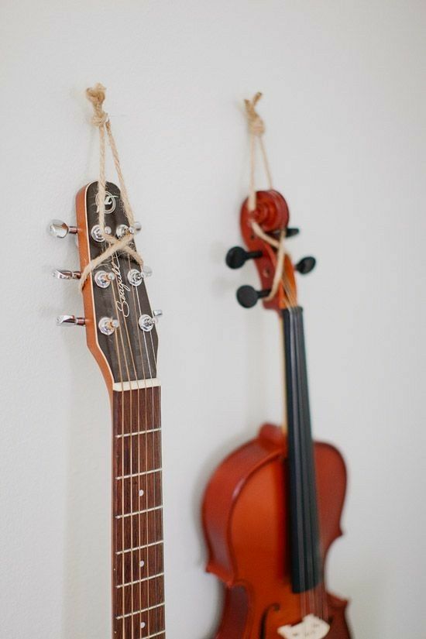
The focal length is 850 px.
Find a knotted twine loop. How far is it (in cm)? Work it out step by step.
Location: (258, 231)
Opposite edges: (250, 101), (275, 294)
Size in pixels = √((275 − 250)² + (294 − 101)²) = 195 px
Physical size ≈ 18.8 cm
Distance from the camera = focal length × physical size / size in pixels = 850 × 18.8 / 195 = 81.9 cm
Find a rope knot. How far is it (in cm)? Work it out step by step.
Location: (254, 116)
Opposite edges: (255, 94), (257, 136)
Size in pixels = √((257 − 255)² + (136 − 94)²) = 42 px
Physical size ≈ 4.1 cm
Distance from the camera = focal length × physical size / size in pixels = 850 × 4.1 / 42 = 83.0 cm
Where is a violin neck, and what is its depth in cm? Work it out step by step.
Location: (301, 460)
Opposite edges: (292, 309), (306, 590)
Size in pixels = √((306 − 292)² + (590 − 309)²) = 281 px
Physical size ≈ 26.0 cm
Distance from the camera = focal length × physical size / size in pixels = 850 × 26.0 / 281 = 78.6 cm
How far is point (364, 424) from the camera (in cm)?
93.2
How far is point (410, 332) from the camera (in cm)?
97.4
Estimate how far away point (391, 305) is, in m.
0.954
